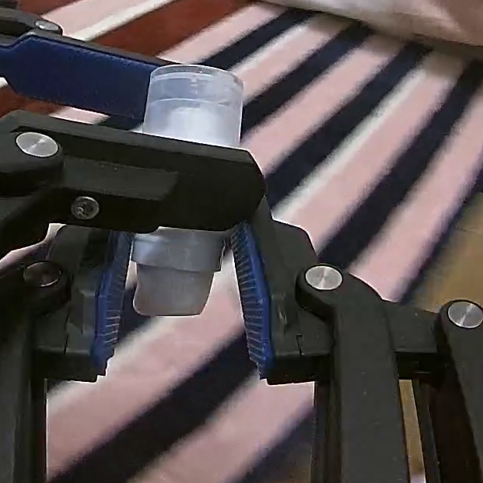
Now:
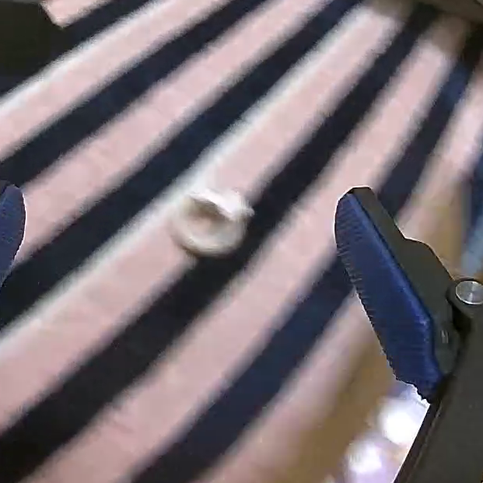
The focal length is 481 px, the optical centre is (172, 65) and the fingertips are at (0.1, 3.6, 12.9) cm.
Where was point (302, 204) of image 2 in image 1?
[357, 261]
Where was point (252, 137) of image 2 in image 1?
[312, 201]
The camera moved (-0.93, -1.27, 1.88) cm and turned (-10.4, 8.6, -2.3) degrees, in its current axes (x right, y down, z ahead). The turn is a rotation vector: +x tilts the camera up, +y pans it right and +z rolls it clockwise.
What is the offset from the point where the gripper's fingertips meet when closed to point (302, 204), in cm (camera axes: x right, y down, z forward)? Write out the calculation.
In image 1: (357, 261)
Lens distortion: too large to triangulate
Depth ≈ 31.0 cm
Right of the camera ≈ 8.8 cm
Down from the camera ≈ 9.5 cm
From the fingertips = (right, down, depth) − fingertips = (8.8, 9.5, 31.0) − (0.1, 3.6, 12.9) = (8.7, 5.9, 18.1) cm
Is that point where the fingertips would close? no
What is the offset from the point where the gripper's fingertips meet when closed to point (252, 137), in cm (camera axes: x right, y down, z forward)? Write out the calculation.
In image 1: (312, 201)
Lens distortion: too large to triangulate
Depth ≈ 34.5 cm
Right of the camera = (x − centre x) × depth / focal length = (252 − 172) × 34.5 / 481 = 5.7 cm
Down from the camera = (y − centre y) × depth / focal length = (137 − 65) × 34.5 / 481 = 5.2 cm
From the fingertips = (right, down, depth) − fingertips = (5.7, 5.2, 34.5) − (0.1, 3.6, 12.9) = (5.6, 1.6, 21.6) cm
Is that point where the fingertips would close? no
